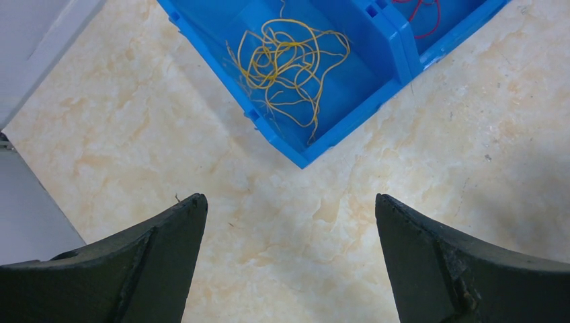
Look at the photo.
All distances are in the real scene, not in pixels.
Input: How far apart, point to point, are the spot at (405, 175) and the spot at (499, 174)? Tell me briefly.
Output: Roughly 10.4 cm in a straight line.
Input: Say the depth of the spot at (405, 175). Answer in a sentence.
Output: It's about 35.8 cm away.
Input: What's the z-distance of the spot at (499, 174) from the camera? Tell me briefly.
Output: About 33.6 cm from the camera.
Input: What's the distance to the spot at (349, 233) from the camera position? Answer in a sentence.
Output: I'd estimate 37.3 cm.
Input: I need the actual distance from the spot at (482, 225) to the spot at (349, 233), not the on-screen one. Tell me briefly.
Output: Roughly 15.6 cm in a straight line.
Input: How far is the spot at (299, 229) located from the spot at (362, 231)? Tell me briefly.
Output: About 8.2 cm apart.
